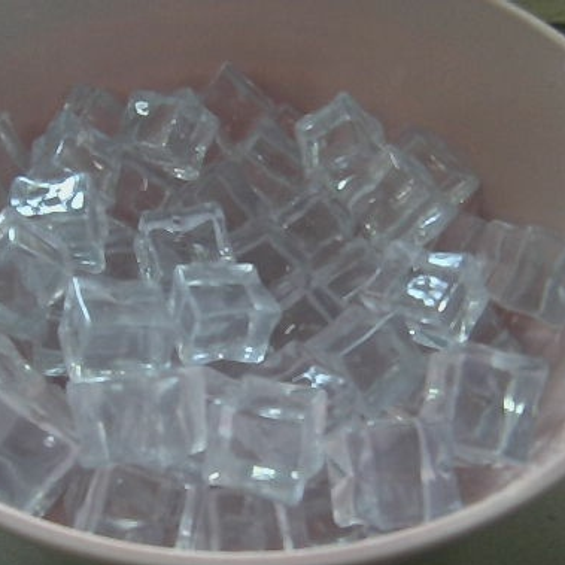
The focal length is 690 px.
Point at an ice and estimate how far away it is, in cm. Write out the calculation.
Location: (227, 313)
Endpoints: (173, 314), (279, 311)
Size in pixels = sqrt((279 - 173)**2 + (314 - 311)**2) = 106 px
Physical size ~ 2.9 cm
Depth = focal length * physical size / size in pixels = 690 * 2.9 / 106 = 18.9 cm
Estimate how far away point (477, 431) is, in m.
0.15
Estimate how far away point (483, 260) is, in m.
0.19
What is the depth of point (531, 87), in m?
0.20
